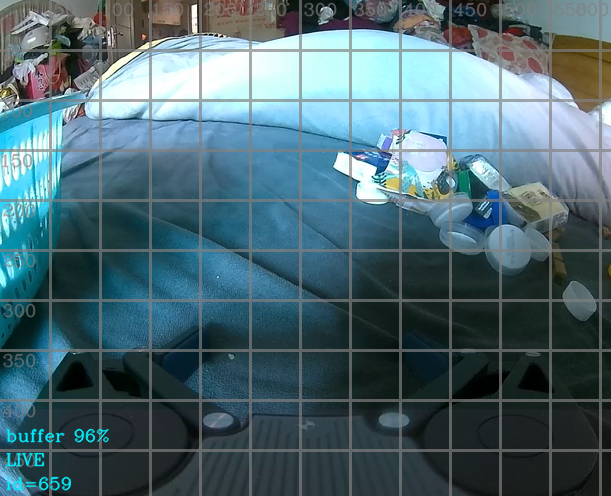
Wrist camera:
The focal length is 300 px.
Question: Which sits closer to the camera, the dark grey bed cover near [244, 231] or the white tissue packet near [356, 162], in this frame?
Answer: the dark grey bed cover

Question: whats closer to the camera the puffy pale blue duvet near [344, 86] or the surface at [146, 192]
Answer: the surface at [146, 192]

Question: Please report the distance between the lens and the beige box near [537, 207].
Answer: 224mm

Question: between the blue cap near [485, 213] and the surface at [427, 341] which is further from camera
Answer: the blue cap near [485, 213]

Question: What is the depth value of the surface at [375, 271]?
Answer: 197mm

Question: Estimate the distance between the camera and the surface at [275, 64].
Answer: 393mm

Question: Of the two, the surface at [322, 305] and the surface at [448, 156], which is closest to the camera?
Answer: the surface at [322, 305]

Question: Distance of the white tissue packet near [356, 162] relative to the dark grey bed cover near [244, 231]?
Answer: 132mm

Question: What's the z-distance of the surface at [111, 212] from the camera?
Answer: 244mm

